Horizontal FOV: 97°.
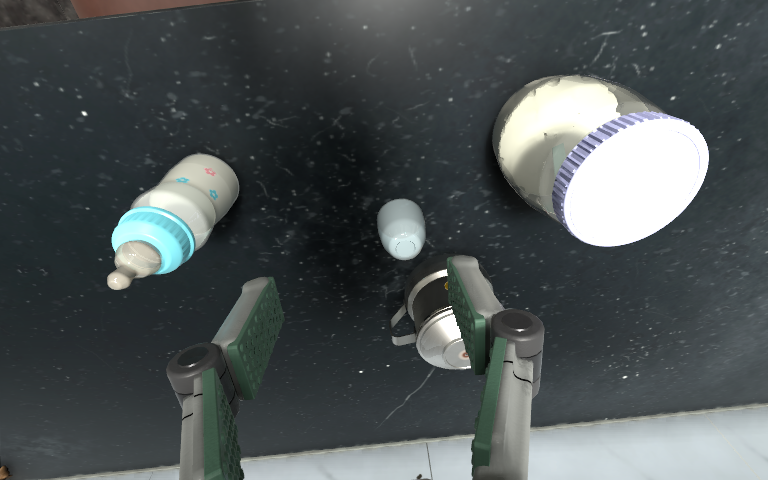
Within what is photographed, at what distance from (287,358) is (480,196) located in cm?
30.3

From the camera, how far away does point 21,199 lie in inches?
11.61

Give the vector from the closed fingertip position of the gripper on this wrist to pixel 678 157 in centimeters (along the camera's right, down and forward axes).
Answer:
(16.0, -6.9, 1.9)

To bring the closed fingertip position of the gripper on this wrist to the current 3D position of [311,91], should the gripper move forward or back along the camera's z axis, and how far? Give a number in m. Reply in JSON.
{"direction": "forward", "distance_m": 0.104}

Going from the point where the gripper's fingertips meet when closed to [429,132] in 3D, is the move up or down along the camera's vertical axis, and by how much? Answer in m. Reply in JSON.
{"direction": "up", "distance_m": 0.115}

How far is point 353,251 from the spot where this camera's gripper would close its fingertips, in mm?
190

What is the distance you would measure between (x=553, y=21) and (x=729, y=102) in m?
0.173

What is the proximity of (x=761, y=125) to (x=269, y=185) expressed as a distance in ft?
1.401

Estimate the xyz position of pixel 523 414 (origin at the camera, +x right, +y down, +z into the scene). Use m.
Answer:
(0.035, 0.044, 0.086)

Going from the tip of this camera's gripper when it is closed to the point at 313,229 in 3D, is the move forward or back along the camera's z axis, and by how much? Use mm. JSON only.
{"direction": "forward", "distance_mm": 171}

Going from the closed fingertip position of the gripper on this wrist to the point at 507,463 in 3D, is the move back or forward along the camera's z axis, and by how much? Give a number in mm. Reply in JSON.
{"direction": "back", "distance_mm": 81}

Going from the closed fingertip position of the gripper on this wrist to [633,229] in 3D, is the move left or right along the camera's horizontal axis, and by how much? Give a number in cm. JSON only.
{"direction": "right", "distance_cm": 15.4}

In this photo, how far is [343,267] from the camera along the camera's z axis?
0.354 m

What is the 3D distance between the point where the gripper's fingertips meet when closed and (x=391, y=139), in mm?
169

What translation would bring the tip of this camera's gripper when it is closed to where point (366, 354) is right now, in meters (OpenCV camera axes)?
(-0.013, 0.118, 0.276)

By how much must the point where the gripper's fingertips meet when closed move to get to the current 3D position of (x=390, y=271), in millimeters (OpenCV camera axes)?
(16, 7, 205)

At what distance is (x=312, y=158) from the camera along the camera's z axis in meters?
0.289

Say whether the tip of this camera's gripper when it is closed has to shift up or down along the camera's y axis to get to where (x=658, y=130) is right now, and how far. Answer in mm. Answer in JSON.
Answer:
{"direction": "up", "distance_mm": 80}

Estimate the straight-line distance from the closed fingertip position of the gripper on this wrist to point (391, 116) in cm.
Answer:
17.2

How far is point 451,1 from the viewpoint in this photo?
0.233m
